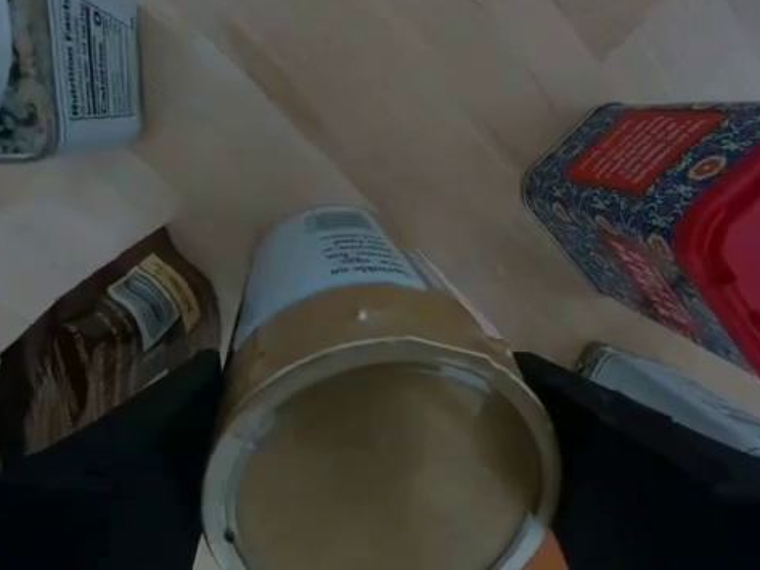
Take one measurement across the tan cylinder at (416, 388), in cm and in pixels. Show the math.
True size ≈ 4.6 cm
Endpoints: (228, 388), (526, 388)
Size in the image = 526 − 228 = 298 px
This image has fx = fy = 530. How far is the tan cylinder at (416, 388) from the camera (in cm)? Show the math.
Distance from the camera = focal length × true size / size in the image = 530 × 4.6 / 298 = 8.2 cm
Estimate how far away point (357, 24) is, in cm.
16.4
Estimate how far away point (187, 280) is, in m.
0.17
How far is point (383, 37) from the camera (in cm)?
16.7
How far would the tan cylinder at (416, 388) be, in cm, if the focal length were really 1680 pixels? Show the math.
Distance from the camera = focal length × true size / size in the image = 1680 × 4.6 / 298 = 25.9 cm
